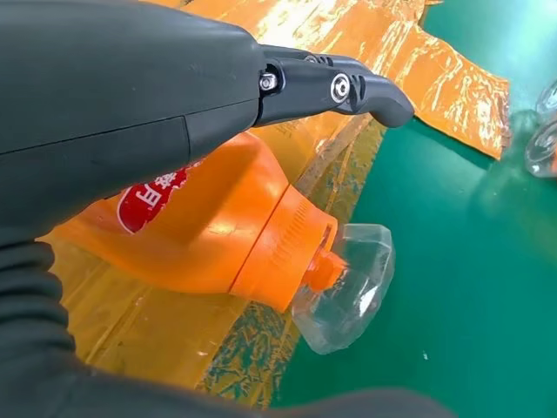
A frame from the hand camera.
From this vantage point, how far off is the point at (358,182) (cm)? 25 centimeters
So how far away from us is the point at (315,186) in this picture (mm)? 237 millimeters
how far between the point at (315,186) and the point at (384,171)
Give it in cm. 6 centimeters
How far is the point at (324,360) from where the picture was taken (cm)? 19 centimeters
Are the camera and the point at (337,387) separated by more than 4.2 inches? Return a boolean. true
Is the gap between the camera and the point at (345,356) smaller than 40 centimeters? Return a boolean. true
